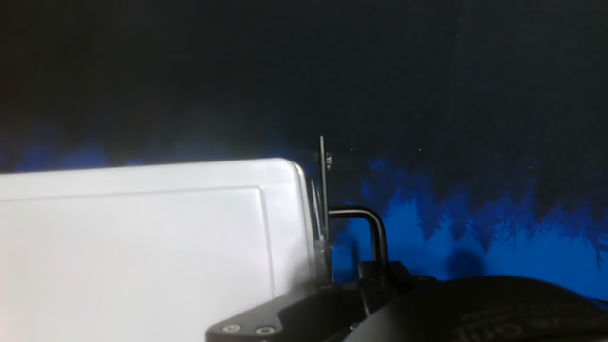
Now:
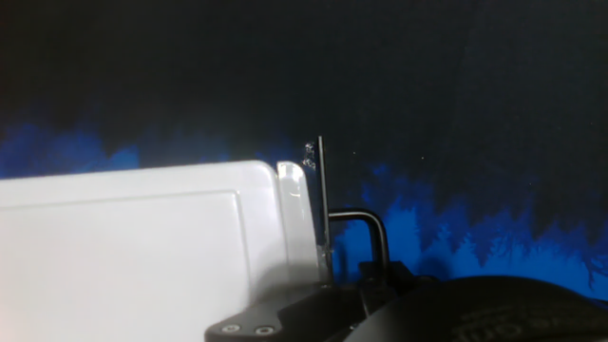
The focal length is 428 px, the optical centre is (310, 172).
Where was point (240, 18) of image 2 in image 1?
[232, 27]
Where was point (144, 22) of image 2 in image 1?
[140, 38]
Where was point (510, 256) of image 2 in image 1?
[514, 241]
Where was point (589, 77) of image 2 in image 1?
[584, 55]
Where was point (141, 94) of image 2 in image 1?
[142, 108]
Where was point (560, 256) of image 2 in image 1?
[565, 238]
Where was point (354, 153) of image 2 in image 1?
[352, 150]
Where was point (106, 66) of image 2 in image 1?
[108, 84]
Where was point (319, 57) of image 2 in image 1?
[311, 58]
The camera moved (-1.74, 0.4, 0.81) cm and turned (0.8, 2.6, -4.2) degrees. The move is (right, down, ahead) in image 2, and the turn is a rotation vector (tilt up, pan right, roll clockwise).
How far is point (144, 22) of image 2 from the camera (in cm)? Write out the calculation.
Match in image 1: (140, 38)
Lens distortion: small
Without the rotation = (140, 38) rotated by (-0.8, -2.6, 4.2) degrees = (128, 29)
Disparity in x = 128 - 144 = -16 px
Pixels from centre = 128 - 310 = -182 px
Depth = (focal length * move right - pixels from centre * move ahead) / disparity = (428 * (-1.74) - (-182) * 0.81) / (-16) = (-744.72 - (-147.42)) / (-16) = -597.3 / (-16) = 37.3 cm
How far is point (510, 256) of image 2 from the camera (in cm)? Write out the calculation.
Match in image 1: (514, 241)
Lens distortion: small
Without the rotation = (514, 241) rotated by (-0.8, -2.6, 4.2) degrees = (485, 260)
Disparity in x = 485 - 510 = -25 px
Pixels from centre = 485 - 310 = 175 px
Depth = (focal length * move right - pixels from centre * move ahead) / disparity = (428 * (-1.74) - 175 * 0.81) / (-25) = (-744.72 - 141.75) / (-25) = -886.47 / (-25) = 35.5 cm
